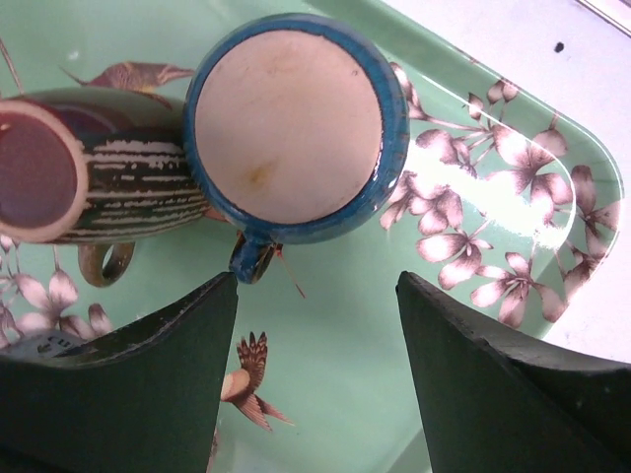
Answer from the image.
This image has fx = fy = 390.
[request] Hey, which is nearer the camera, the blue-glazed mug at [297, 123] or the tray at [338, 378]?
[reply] the blue-glazed mug
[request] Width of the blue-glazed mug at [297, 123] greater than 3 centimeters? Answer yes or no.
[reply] yes
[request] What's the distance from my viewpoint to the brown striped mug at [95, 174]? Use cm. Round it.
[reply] 11 centimeters
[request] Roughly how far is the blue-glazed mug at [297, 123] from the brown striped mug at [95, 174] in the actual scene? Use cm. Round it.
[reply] 6 centimeters
